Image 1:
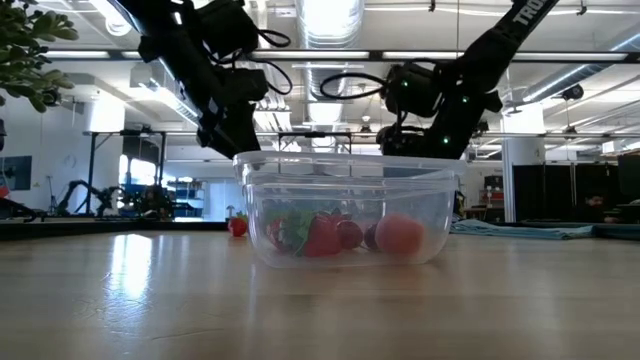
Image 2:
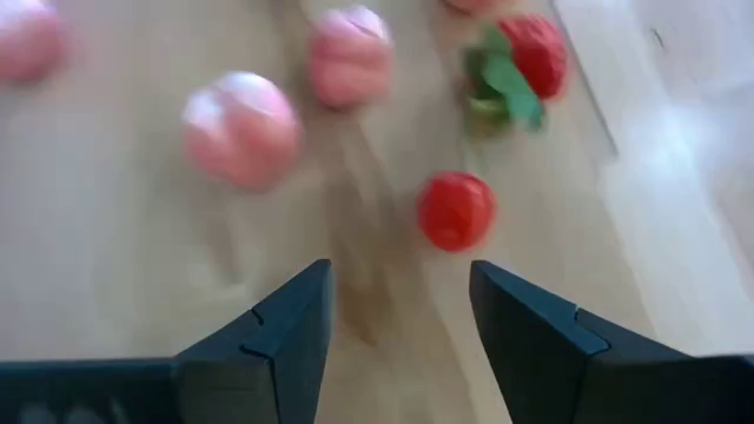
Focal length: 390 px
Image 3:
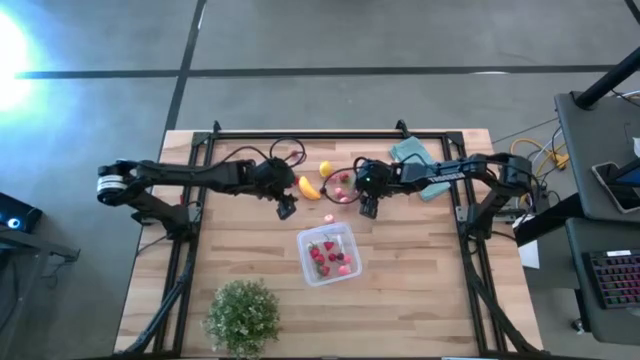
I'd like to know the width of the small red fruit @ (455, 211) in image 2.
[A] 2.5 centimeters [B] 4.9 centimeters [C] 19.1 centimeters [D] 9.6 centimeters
A
